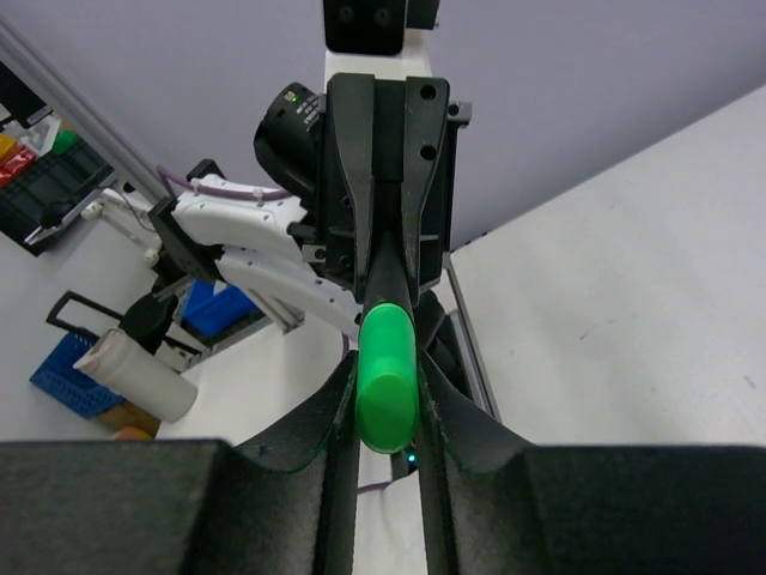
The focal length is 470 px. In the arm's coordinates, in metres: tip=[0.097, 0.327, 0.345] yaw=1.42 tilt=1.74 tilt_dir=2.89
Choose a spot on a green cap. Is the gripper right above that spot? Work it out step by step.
Green cap: pixel (387, 376)
Going straight down, the gripper lands at: (387, 351)
Offset right in the picture ≈ 0.013 m
Offset up in the picture ≈ -0.030 m
Picture right, in the arm's axes = (cos(yaw), sin(yaw)) = (cos(1.42), sin(1.42)) = (0.150, 0.989)
Picture up, in the arm's axes = (-sin(yaw), cos(yaw)) = (-0.989, 0.150)
Move = offset right × picture right + offset up × picture up = 0.013 × (0.150, 0.989) + (-0.030) × (-0.989, 0.150) = (0.032, 0.008) m
Goal = tip + move = (0.097, 0.327) + (0.032, 0.008) = (0.129, 0.335) m
Length of the move = √(0.032² + 0.008²) = 0.033 m
Lined up (within 0.02 m)? 0.033 ≥ 0.02, so no
